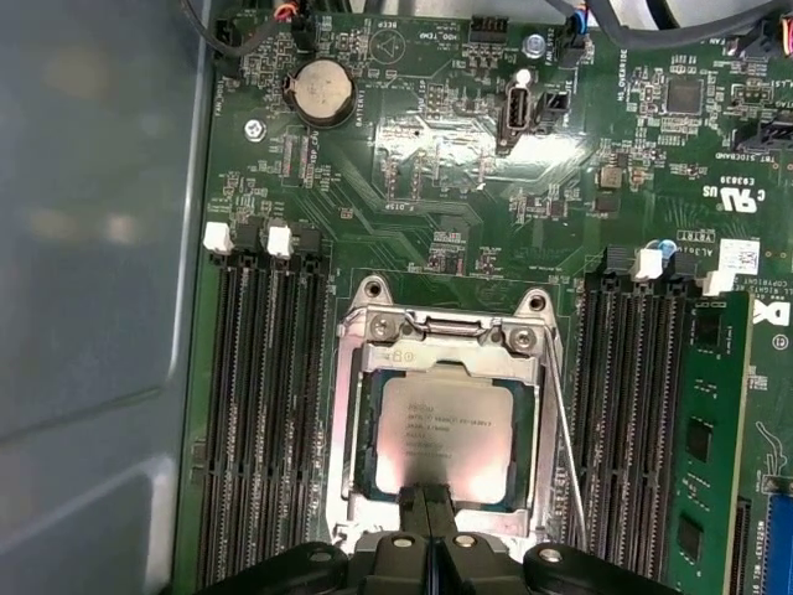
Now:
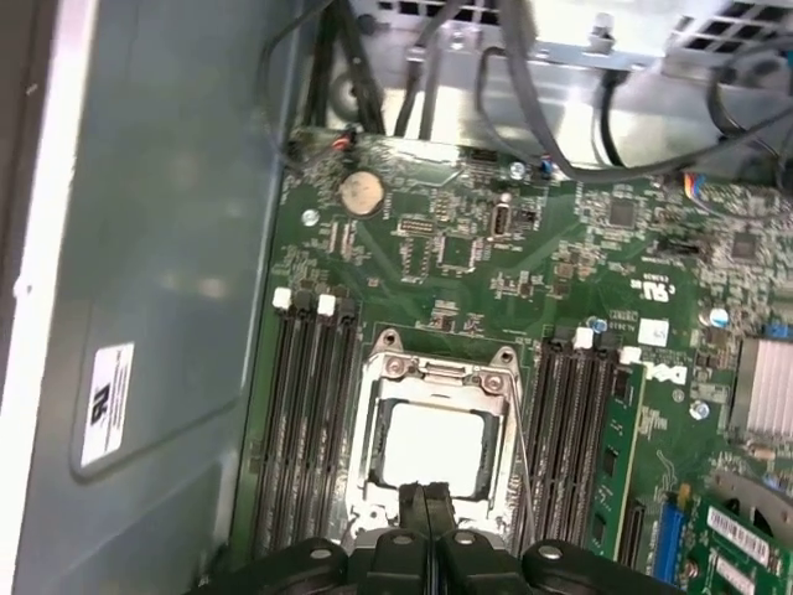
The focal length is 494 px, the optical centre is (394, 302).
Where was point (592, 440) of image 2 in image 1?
[665, 412]
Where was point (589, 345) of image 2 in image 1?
[657, 273]
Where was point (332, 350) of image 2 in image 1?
[295, 309]
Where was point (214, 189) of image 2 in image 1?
[73, 41]
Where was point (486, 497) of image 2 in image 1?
[524, 502]
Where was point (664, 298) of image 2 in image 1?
[751, 207]
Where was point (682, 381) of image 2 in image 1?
[784, 321]
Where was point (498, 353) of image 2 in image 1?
[525, 299]
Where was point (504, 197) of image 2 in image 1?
[521, 76]
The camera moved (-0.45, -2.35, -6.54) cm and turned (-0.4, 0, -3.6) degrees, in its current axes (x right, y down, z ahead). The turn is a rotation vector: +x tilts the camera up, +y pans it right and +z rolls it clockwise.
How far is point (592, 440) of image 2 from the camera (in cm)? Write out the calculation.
In image 1: (665, 412)
Lens distortion: small
Corrected for the turn = (665, 412) rotated by (0.4, 0, 3.6) degrees = (657, 425)
Parallax in x = 657 − 592 = 65 px
Pixels from centre = 657 − 394 = 263 px
Depth = (focal length × move right − pixels from centre × move ahead) ÷ parallax = (494 × (-0.45) − 263 × (-6.54)) ÷ 65 = (-222.3 − (-1720.02)) ÷ 65 = 1497.72 ÷ 65 = 23.0 cm
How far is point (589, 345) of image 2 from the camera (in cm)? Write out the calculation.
In image 1: (657, 273)
Lens distortion: small
Corrected for the turn = (657, 273) rotated by (0.4, 0, 3.6) degrees = (658, 286)
Parallax in x = 658 − 589 = 69 px
Pixels from centre = 658 − 394 = 264 px
Depth = (focal length × move right − pixels from centre × move ahead) ÷ parallax = (494 × (-0.45) − 264 × (-6.54)) ÷ 69 = (-222.3 − (-1726.56)) ÷ 69 = 1504.26 ÷ 69 = 21.8 cm
